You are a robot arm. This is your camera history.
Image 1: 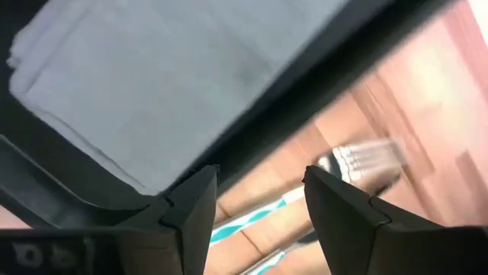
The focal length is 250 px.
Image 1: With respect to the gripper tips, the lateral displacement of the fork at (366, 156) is 87 millimetres to the right.
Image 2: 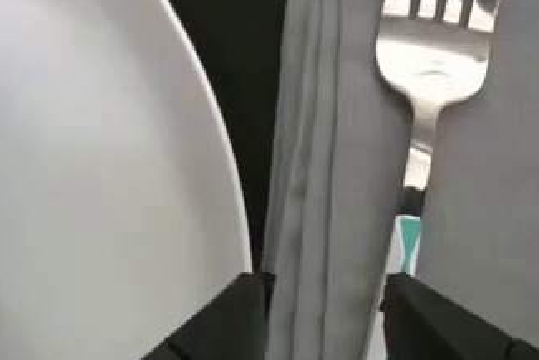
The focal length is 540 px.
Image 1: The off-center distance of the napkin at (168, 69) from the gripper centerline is 57 millimetres to the left.
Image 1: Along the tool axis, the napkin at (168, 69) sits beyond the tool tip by 65 millimetres.
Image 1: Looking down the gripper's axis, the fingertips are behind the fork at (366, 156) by 82 millimetres.
